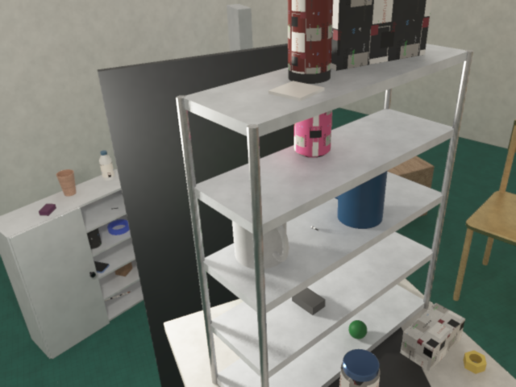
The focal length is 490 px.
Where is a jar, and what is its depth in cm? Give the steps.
Pixel: (359, 369)
Opposite edges: (341, 368), (378, 368)
Span in the image = 378 − 341 = 37 px
Actual span ≈ 6.2 cm
Depth = focal length × actual span / span in the image = 490 × 6.2 / 37 = 82.1 cm
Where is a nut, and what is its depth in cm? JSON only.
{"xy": [473, 365], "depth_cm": 97.1}
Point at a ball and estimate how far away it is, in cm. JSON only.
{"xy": [357, 329], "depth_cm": 102.4}
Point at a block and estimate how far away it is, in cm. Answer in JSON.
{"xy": [309, 301], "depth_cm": 91.8}
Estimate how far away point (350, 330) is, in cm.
103.4
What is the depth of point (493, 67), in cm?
383.9
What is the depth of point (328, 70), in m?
0.727
